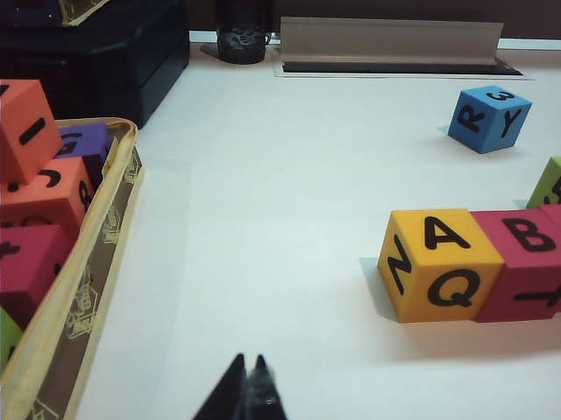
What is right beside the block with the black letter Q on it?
A pinkish-red block is right next to it.
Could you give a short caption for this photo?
Colorful letter blocks on a white tabletop
Now find how far the point at pixel (x=88, y=271) is from the yellow block at pixel (x=440, y=264).
~19.9 cm
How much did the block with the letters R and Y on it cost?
I can't tell its price from the photo.
